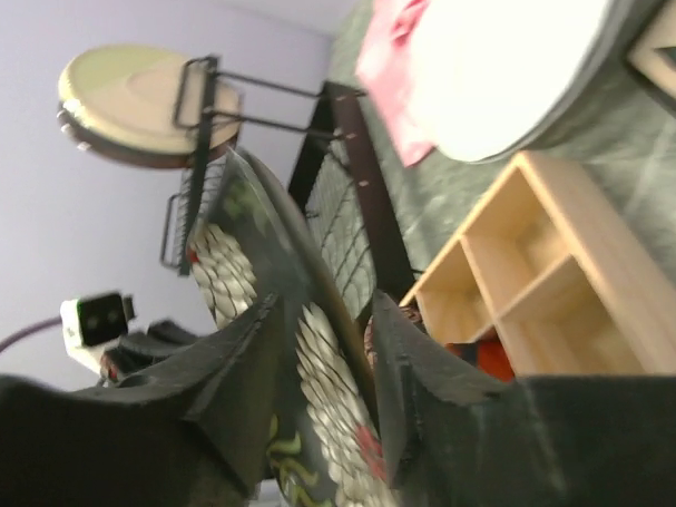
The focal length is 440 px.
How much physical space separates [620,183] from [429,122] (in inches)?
6.99

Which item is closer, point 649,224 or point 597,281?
point 597,281

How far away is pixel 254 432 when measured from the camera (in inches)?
4.18

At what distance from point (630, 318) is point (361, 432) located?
0.138 m

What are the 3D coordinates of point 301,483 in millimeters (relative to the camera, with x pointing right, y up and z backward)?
(-24, -147, -281)

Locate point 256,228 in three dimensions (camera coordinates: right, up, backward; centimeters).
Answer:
(-4.0, 1.2, -21.7)

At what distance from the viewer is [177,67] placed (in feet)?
1.891

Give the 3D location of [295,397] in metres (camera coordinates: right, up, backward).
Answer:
(-0.025, -0.084, -0.258)

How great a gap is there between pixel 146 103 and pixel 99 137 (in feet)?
0.223

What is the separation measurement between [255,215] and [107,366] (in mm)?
213

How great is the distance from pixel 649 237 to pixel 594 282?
0.062m

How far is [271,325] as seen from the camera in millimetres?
127

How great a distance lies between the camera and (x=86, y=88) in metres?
0.489

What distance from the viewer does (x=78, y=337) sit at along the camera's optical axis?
35.5cm

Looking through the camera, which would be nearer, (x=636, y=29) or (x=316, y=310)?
(x=316, y=310)

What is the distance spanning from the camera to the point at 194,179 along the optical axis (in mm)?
529

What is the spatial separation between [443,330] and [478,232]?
8.9cm

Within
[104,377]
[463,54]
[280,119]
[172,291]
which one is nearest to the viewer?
[104,377]

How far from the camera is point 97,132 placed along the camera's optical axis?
18.72 inches

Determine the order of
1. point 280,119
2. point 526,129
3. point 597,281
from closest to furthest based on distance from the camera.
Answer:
point 597,281 < point 526,129 < point 280,119

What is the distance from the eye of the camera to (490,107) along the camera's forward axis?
0.353m

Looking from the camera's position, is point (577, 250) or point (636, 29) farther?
point (636, 29)

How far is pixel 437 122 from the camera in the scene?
1.280ft
